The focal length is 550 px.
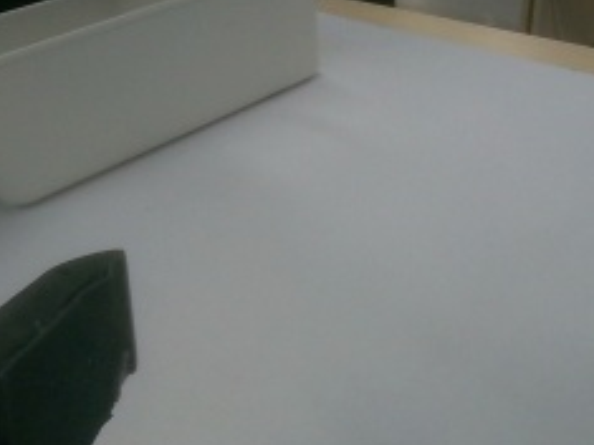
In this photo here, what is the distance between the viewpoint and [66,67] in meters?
0.340

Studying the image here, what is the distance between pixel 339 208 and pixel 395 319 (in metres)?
0.091

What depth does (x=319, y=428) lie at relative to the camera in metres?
0.210

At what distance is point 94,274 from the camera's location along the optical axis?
8.2cm

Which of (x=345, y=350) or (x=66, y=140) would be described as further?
(x=66, y=140)

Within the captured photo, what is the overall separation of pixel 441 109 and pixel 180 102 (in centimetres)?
18.6

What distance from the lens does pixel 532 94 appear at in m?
0.394

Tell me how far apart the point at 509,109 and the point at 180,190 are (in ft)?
0.763

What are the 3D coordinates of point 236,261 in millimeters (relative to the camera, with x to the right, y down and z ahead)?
(-32, 21, 296)

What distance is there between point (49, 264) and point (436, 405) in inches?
8.95

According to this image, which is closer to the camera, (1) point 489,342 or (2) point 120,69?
(1) point 489,342

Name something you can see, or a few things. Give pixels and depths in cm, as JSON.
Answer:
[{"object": "white bin", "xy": [127, 74], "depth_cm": 36.3}]

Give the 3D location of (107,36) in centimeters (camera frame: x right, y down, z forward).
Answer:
(-11.6, -11.4, 34.5)

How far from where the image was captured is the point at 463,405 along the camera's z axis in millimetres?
208

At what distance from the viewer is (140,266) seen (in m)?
0.305

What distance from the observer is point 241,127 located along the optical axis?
414mm

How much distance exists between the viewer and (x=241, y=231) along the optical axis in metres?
0.315

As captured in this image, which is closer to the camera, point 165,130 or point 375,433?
point 375,433
